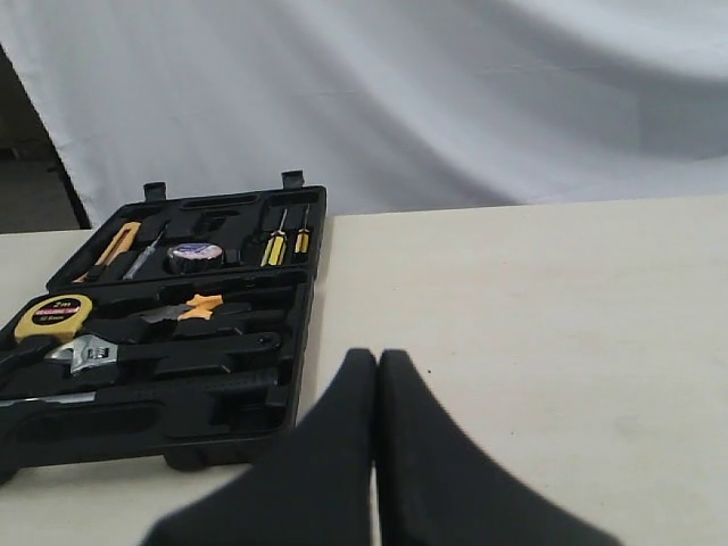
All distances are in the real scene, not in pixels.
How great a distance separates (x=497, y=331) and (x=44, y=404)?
1.158 ft

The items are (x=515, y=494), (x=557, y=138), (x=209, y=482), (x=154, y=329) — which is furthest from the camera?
(x=557, y=138)

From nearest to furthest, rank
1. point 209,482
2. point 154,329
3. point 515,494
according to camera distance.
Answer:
1. point 515,494
2. point 209,482
3. point 154,329

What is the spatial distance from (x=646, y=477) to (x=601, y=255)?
275 mm

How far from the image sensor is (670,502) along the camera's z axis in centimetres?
31.9

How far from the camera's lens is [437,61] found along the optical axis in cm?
85.1

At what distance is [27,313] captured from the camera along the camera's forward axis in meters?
0.518

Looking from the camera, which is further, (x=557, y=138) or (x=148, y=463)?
(x=557, y=138)

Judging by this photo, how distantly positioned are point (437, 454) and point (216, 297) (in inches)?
18.78

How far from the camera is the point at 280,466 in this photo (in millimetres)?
71

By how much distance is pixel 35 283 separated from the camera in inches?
25.01

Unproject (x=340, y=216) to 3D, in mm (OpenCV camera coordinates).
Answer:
(-29, -45, 720)

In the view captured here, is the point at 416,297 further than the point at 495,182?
No

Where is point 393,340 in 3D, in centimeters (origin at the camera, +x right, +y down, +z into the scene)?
(2.5, 7.6, 47.6)

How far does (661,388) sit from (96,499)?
38.4cm

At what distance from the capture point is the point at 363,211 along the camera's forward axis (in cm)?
99.1

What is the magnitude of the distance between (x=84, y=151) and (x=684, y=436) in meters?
1.001

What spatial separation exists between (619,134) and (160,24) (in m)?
0.730

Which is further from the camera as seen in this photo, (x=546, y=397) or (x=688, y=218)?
(x=688, y=218)

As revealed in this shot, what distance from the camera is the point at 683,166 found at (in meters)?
0.877

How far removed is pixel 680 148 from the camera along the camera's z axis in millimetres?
864

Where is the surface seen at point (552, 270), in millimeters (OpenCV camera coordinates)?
(185, 18, 551)

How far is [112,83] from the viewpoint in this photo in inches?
37.03
